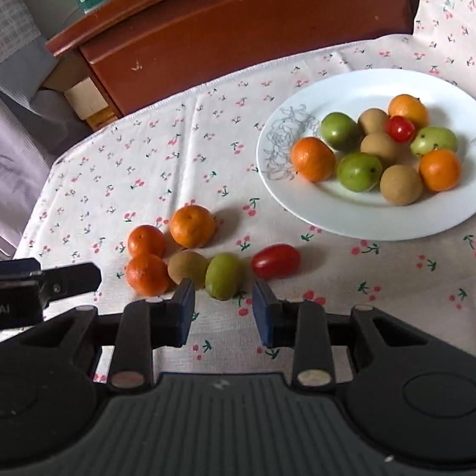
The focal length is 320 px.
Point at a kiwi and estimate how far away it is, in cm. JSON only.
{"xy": [400, 182], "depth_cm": 17.1}
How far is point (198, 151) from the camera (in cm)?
31.3
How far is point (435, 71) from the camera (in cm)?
25.8
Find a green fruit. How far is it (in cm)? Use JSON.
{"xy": [360, 170], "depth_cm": 18.6}
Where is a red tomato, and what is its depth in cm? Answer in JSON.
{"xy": [278, 260], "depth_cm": 18.7}
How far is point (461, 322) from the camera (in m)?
0.126
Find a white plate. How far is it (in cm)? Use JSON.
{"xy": [327, 207], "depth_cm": 20.1}
